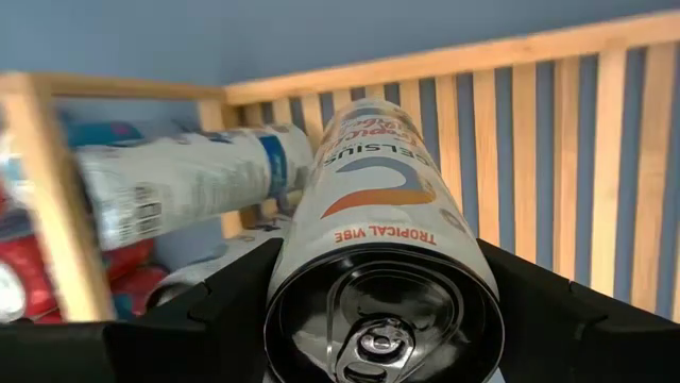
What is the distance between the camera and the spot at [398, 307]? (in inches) 3.0 in
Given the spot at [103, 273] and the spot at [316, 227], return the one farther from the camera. the spot at [103, 273]
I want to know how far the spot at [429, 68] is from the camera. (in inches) 9.0 in
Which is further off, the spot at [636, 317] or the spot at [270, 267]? the spot at [270, 267]
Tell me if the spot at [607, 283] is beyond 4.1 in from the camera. yes
